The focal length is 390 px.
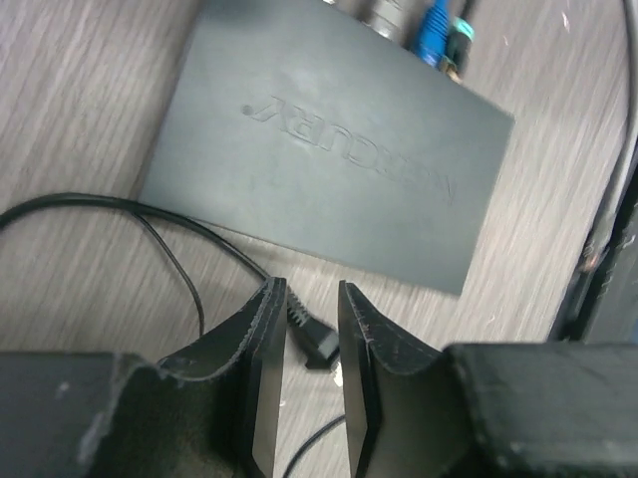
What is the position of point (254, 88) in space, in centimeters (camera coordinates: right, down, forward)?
(-2.5, -5.9, 14.9)

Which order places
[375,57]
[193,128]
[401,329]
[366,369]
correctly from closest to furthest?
[366,369]
[401,329]
[193,128]
[375,57]

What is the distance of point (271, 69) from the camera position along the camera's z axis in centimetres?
15.1

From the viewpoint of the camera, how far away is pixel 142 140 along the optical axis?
6.21 inches

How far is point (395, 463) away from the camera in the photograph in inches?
2.42

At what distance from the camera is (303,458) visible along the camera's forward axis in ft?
0.67

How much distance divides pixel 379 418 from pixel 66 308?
0.14m

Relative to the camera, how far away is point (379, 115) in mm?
171

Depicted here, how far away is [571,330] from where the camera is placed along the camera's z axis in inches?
11.39

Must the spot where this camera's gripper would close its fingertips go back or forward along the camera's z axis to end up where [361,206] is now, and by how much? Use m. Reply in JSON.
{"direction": "forward", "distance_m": 0.024}

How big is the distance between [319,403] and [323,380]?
1.3 cm

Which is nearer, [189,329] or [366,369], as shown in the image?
[366,369]

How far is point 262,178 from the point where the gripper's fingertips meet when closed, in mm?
47

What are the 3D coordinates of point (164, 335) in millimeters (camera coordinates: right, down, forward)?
(-68, 41, 170)

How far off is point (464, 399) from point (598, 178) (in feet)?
1.03

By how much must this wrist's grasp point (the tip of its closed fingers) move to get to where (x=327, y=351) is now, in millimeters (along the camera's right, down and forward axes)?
(7, 31, 25)

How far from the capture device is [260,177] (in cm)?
15.4

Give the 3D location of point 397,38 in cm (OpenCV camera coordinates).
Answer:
(3.8, -10.1, 19.3)

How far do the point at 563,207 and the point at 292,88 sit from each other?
0.700 feet

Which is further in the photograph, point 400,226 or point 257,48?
point 400,226

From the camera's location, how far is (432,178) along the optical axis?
0.19 m

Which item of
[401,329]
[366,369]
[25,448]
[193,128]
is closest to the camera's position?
[25,448]

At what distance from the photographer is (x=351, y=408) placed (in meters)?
0.10

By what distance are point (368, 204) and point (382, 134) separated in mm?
31

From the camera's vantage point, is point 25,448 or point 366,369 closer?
point 25,448

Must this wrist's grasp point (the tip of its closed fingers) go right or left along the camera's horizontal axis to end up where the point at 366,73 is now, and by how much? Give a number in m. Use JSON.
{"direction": "right", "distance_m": 0.023}

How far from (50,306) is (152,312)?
37mm
